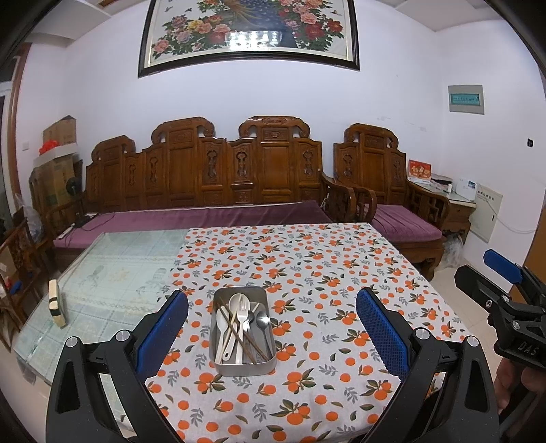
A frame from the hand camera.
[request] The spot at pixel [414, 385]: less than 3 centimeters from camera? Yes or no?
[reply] no
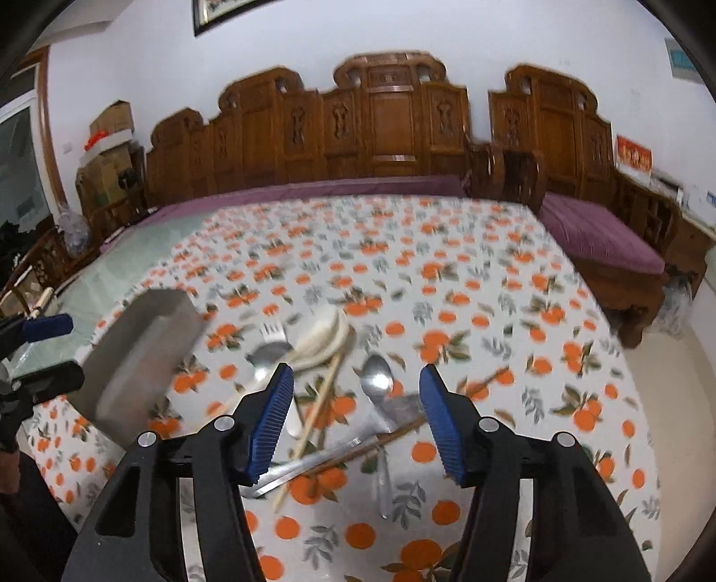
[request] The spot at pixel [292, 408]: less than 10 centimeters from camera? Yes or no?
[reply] no
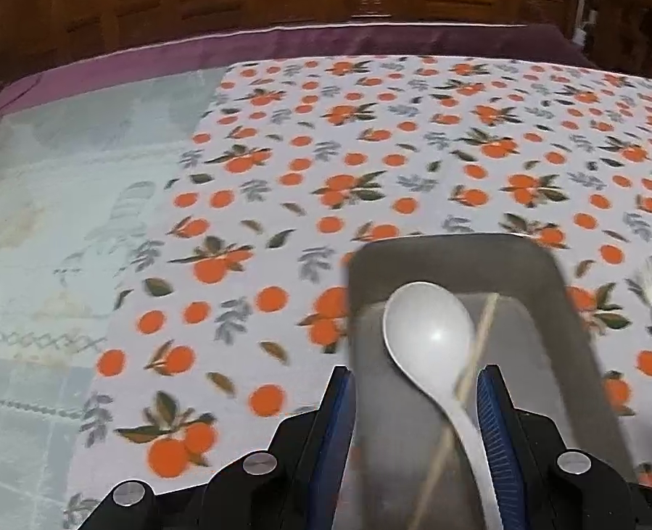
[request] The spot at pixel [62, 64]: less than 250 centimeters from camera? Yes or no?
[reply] yes
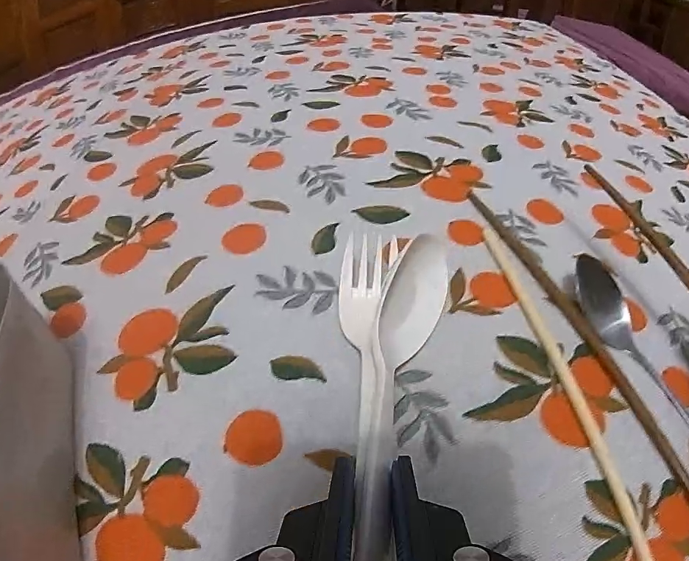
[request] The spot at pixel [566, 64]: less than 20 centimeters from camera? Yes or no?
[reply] no
